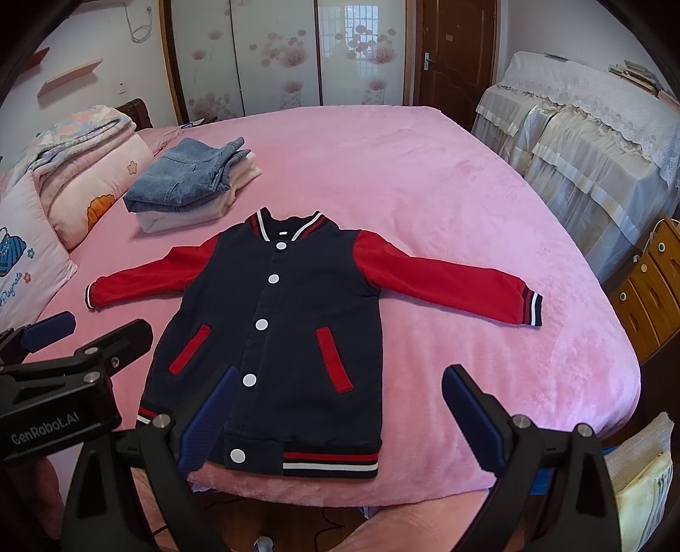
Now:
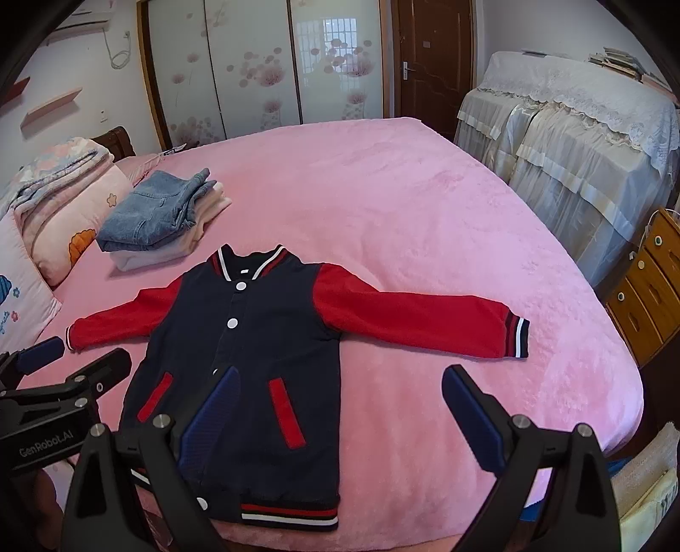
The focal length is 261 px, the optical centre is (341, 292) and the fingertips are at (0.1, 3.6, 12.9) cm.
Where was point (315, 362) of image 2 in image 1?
[358, 315]
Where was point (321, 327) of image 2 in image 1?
[363, 284]
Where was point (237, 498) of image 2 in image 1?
[280, 447]
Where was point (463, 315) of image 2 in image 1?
[486, 285]
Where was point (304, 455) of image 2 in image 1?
[352, 400]
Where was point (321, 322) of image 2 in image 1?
[363, 280]
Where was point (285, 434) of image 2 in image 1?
[333, 379]
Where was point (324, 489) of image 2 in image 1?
[369, 433]
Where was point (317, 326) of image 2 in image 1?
[359, 284]
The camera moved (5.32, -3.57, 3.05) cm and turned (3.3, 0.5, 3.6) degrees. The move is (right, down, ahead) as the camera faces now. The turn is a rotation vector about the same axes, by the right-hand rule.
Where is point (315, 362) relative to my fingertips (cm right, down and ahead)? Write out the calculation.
Same point in image 1: (358, 315)
Lens distortion: small
Corrected for the turn = (358, 315) rotated by (-3.3, -0.5, -3.6) degrees = (358, 329)
Shift in x = 358 - 315 = 43 px
Pixels from centre = 358 - 341 = 17 px
Depth = (focal length * move right - pixels from centre * move ahead) / shift = (261 * 5.32 - 17 * 3.05) / 43 = (1388.52 - 51.85) / 43 = 1336.67 / 43 = 31.1 cm
Right of the camera: about -3.2 cm
Down from the camera: about 8.6 cm
From the fingertips = (right, down, depth) - fingertips = (-3.2, 8.6, 31.1) - (0.1, 3.6, 12.9) = (-3.3, 5.0, 18.2) cm
Between the fingers? no
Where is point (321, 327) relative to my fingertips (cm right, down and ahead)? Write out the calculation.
Same point in image 1: (363, 284)
Lens distortion: small
Corrected for the turn = (363, 284) rotated by (-3.3, -0.5, -3.6) degrees = (361, 298)
Shift in x = 361 - 321 = 40 px
Pixels from centre = 361 - 341 = 20 px
Depth = (focal length * move right - pixels from centre * move ahead) / shift = (261 * 5.32 - 20 * 3.05) / 40 = (1388.52 - 61) / 40 = 1327.52 / 40 = 33.2 cm
Right of the camera = (x - centre x) * depth / focal length = (321 - 341) * 33.2 / 261 = -2.5 cm
Down from the camera = (y - centre y) * depth / focal length = (327 - 292) * 33.2 / 261 = 4.5 cm
From the fingertips = (right, down, depth) - fingertips = (-2.5, 4.5, 33.2) - (0.1, 3.6, 12.9) = (-2.6, 0.9, 20.3) cm
Between the fingers? no
